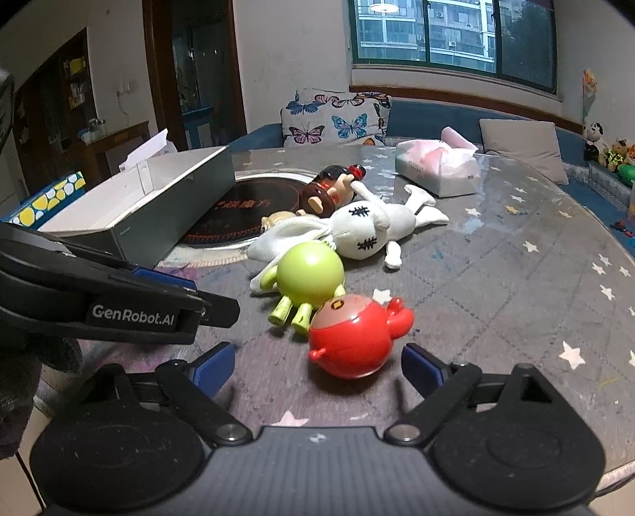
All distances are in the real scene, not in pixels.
the point at (72, 310)–the point at (384, 416) distance	0.16 metres
sensor-to-point at (270, 37) distance	1.61 metres
est. distance the point at (270, 37) to the point at (156, 190)	1.91 metres
closer to camera (the point at (494, 100) vs the point at (72, 310))	the point at (72, 310)
the point at (156, 190) observed depth	0.50 metres
shallower of the point at (384, 416) and the point at (370, 127)	the point at (384, 416)
